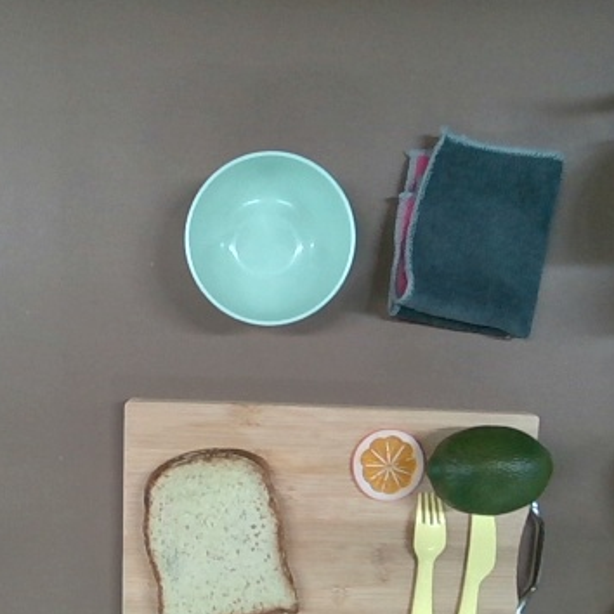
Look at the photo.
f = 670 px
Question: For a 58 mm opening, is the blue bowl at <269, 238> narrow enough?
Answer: no

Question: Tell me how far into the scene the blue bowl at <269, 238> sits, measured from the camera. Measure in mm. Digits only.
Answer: 514

